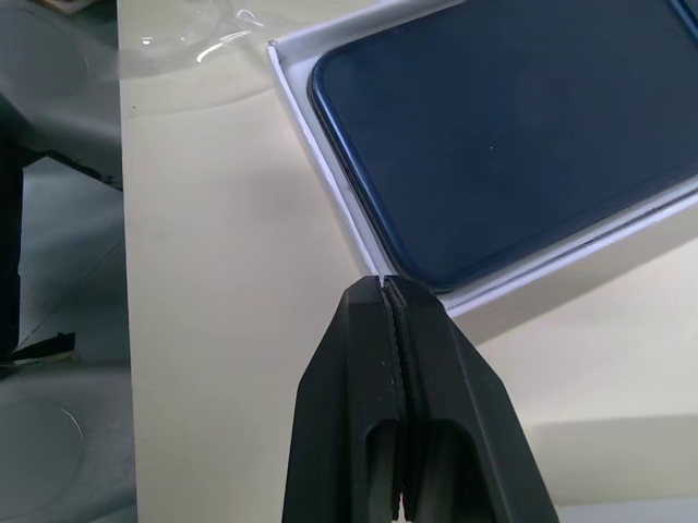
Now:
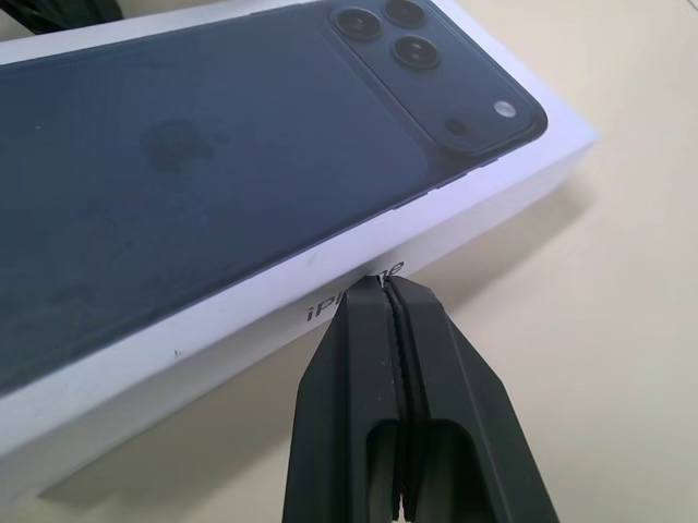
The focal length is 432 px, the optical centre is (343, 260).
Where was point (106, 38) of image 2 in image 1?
out of view
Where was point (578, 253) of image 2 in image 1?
out of view
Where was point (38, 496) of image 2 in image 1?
hidden
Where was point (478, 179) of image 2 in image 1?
out of view
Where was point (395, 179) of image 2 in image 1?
out of view
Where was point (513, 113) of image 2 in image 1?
out of view
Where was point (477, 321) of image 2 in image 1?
out of view
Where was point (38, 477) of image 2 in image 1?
hidden
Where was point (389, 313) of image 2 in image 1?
on the gripper
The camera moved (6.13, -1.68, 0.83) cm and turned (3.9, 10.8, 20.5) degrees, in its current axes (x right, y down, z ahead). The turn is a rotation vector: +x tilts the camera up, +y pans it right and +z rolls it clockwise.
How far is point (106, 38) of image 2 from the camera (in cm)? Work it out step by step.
Same point in image 1: out of view, so can't triangulate
Depth by eye ≈ 10.6 cm
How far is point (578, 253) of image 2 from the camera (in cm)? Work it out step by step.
Same point in image 1: out of view, so can't triangulate
Depth by eye ≈ 14.1 cm
